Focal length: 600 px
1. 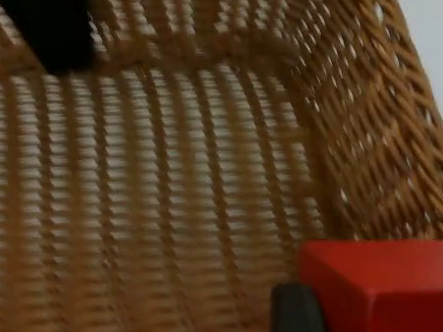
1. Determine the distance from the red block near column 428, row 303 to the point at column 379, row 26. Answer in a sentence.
It comes to 27.7 centimeters.
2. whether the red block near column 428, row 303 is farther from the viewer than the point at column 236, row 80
no
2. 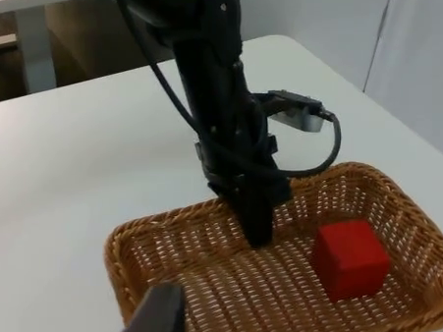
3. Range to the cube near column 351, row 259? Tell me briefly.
58.2 centimeters.
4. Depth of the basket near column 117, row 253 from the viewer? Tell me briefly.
Depth: 56.0 centimeters.
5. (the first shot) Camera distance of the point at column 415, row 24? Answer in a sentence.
The point at column 415, row 24 sits about 63.4 centimeters away.
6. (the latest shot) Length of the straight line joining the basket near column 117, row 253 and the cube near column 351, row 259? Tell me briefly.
Just about 22.4 centimeters.
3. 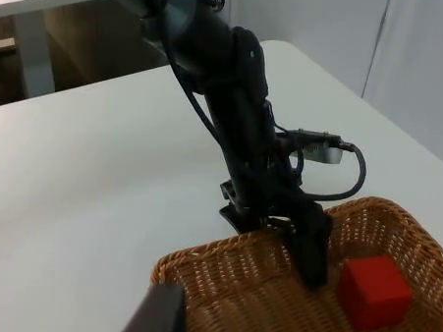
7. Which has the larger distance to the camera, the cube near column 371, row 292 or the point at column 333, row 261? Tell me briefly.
Probably the point at column 333, row 261.
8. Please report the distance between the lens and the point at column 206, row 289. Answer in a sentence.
Its depth is about 61.9 centimeters.
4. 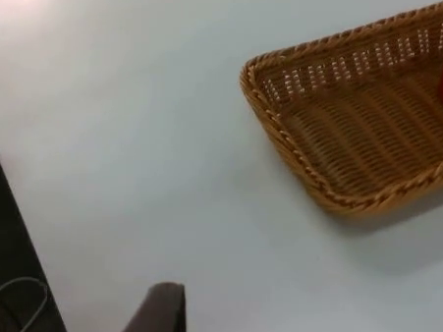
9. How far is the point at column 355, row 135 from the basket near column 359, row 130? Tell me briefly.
About 0.8 centimeters apart.
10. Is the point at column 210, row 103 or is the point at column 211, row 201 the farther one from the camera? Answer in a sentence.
The point at column 210, row 103 is further.
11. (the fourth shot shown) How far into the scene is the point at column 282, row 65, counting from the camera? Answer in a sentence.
Its depth is about 57.1 centimeters.
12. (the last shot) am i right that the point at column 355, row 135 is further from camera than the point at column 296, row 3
no
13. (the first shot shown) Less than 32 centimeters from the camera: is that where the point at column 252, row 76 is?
no
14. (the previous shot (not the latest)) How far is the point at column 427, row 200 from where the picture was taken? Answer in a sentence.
It's roughly 79.8 centimeters from the lens.
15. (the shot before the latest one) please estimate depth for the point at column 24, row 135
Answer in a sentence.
The camera is 82.4 centimeters from the point at column 24, row 135.
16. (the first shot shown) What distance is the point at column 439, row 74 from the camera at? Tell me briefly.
Around 61.5 centimeters.
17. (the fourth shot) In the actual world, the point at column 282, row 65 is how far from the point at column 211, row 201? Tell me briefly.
Roughly 14.9 centimeters in a straight line.
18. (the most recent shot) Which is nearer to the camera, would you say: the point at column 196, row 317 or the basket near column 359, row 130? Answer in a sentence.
That's the point at column 196, row 317.
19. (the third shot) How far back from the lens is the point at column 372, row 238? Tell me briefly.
Roughly 69.5 centimeters from the viewpoint.
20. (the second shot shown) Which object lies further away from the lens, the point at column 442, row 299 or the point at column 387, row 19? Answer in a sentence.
That's the point at column 387, row 19.
